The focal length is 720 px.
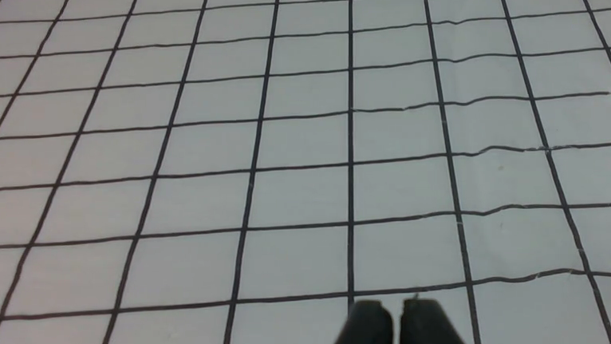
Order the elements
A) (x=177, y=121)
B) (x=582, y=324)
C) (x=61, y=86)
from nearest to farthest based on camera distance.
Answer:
(x=582, y=324), (x=177, y=121), (x=61, y=86)

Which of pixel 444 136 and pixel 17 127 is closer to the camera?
pixel 444 136

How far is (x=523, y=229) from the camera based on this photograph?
30.1 cm

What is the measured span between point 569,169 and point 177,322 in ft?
0.608

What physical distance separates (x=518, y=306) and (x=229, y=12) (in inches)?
11.17

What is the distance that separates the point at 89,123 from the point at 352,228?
0.167 m

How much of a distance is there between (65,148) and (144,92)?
54 millimetres

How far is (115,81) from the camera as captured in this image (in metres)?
0.428

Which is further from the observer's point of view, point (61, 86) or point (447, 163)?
point (61, 86)

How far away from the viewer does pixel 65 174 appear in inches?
14.64

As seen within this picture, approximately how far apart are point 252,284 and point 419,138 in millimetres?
114

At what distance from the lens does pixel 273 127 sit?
1.240 feet

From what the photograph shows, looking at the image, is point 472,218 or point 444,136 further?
point 444,136

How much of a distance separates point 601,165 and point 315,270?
141 mm

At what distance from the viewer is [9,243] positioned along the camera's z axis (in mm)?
341

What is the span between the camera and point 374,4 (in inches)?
17.97

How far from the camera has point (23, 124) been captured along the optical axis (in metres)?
0.408

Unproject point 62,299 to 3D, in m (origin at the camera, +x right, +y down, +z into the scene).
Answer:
(-0.100, 0.053, 0.311)

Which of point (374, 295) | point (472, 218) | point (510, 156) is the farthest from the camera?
point (510, 156)

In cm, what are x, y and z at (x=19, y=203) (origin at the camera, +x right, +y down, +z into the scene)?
(-13.5, 1.5, 36.0)

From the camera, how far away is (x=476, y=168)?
13.15 inches

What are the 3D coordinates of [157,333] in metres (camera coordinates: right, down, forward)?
(-0.058, 0.063, 0.291)

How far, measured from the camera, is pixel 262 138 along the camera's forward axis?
372 millimetres
